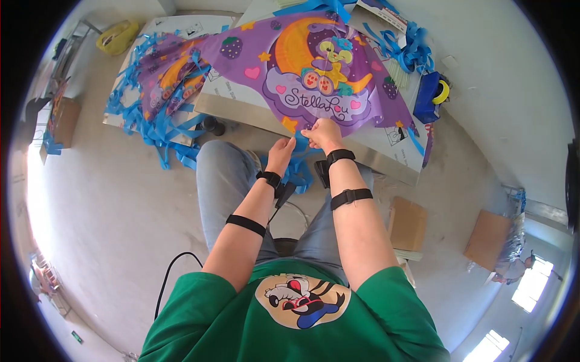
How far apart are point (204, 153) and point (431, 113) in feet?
2.373

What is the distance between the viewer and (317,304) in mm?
236

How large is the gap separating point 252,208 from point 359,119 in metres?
0.379

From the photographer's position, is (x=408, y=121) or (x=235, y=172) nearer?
(x=235, y=172)

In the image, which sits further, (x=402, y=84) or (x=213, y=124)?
(x=213, y=124)

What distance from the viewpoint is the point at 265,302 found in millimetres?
225

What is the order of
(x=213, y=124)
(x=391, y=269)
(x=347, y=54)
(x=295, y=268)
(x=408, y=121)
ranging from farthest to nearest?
1. (x=213, y=124)
2. (x=408, y=121)
3. (x=347, y=54)
4. (x=295, y=268)
5. (x=391, y=269)

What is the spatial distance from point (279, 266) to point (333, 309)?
8.56 inches

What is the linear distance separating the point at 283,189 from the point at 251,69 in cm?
35.6

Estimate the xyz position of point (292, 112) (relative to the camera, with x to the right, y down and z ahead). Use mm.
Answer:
(-11, -203, 488)

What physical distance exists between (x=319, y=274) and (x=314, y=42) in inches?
26.46

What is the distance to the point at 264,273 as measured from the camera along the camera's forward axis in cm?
40.0

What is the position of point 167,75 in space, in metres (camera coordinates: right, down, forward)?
(-0.660, -0.566, 0.654)

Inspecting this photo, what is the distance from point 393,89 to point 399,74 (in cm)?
8.1

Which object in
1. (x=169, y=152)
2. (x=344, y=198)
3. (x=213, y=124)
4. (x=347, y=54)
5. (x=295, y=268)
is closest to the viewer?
(x=344, y=198)

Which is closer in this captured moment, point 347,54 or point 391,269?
point 391,269

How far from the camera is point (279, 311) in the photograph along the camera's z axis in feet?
0.706

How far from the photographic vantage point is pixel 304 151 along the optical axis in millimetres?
532

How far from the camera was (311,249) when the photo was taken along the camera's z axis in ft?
1.656

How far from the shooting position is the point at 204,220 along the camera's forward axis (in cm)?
44.2

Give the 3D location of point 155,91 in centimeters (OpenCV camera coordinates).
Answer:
(-72.9, -48.7, 66.1)

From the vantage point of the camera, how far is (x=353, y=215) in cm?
31.6

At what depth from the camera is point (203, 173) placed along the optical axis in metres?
0.444
